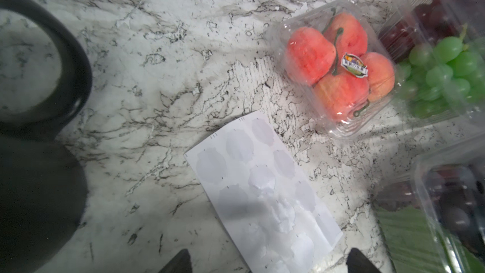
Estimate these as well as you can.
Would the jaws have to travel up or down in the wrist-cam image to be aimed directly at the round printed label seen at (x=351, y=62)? up
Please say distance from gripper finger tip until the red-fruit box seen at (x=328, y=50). 14.0 centimeters
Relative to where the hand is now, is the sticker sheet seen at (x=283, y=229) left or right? right
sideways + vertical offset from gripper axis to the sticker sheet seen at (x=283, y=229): 1.3 centimeters to the right and 2.5 centimeters down
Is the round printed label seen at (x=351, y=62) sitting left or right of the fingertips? right
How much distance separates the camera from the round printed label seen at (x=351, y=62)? 14.8 centimeters
